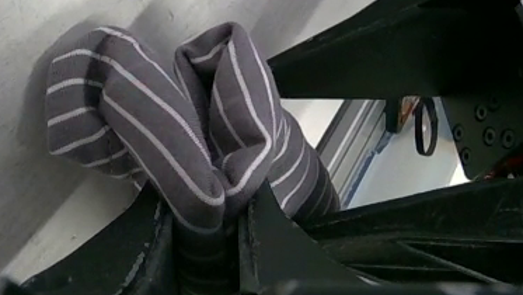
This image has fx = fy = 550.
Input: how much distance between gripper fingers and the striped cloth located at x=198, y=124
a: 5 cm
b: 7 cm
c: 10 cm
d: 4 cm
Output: d
